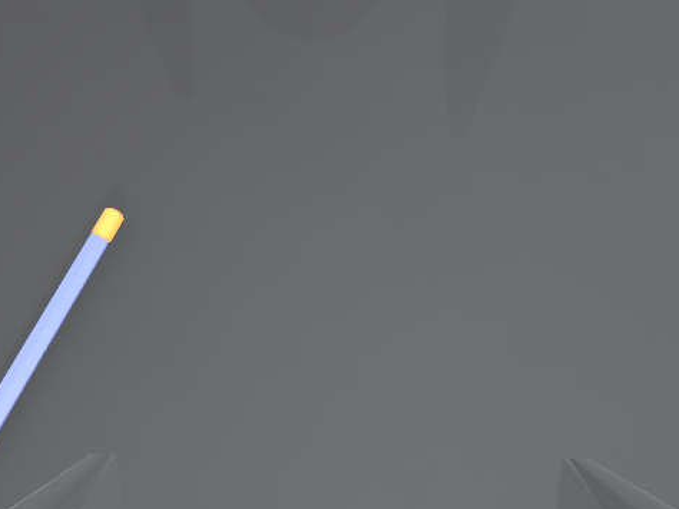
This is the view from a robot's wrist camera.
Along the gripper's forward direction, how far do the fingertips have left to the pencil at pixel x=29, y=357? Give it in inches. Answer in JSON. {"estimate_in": 3}
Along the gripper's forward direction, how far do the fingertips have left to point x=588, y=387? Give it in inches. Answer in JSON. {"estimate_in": 2}
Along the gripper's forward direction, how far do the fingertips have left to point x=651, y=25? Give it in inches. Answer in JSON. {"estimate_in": 6}
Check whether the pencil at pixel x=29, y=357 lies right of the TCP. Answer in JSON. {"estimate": false}
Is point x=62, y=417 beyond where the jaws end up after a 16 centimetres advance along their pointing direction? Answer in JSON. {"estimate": false}
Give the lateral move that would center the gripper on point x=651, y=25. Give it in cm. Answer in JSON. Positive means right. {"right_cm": 13}
